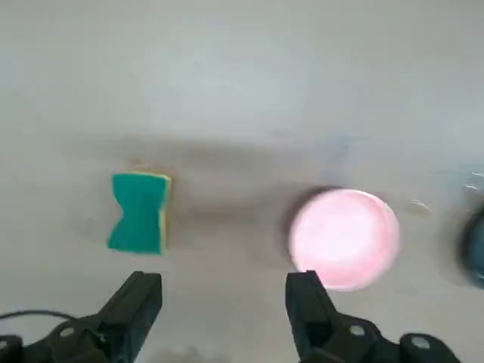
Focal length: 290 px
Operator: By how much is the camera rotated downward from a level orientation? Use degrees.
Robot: 78 degrees
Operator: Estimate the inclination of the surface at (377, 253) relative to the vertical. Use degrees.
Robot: 29 degrees
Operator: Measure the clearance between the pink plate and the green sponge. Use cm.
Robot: 15.7 centimetres
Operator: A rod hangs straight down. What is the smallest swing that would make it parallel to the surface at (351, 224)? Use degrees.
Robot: 82 degrees
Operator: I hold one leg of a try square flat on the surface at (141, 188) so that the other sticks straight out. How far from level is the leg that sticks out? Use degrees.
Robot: 89 degrees
